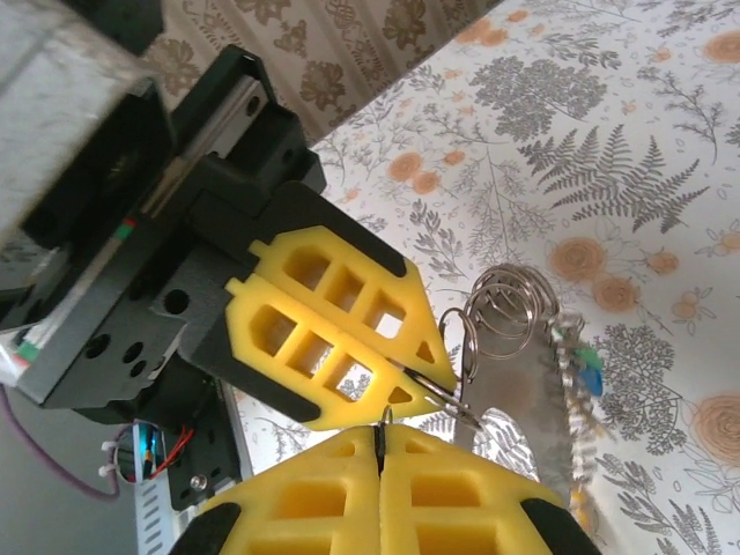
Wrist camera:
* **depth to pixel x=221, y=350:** 10.7 cm
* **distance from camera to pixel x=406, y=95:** 55.9 cm
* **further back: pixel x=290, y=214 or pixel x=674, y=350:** pixel x=674, y=350
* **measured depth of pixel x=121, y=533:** 41.6 cm
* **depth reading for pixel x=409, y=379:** 11.8 cm
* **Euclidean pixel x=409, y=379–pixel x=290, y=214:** 5.2 cm
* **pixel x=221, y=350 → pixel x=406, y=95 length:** 52.0 cm
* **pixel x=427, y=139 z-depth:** 50.1 cm
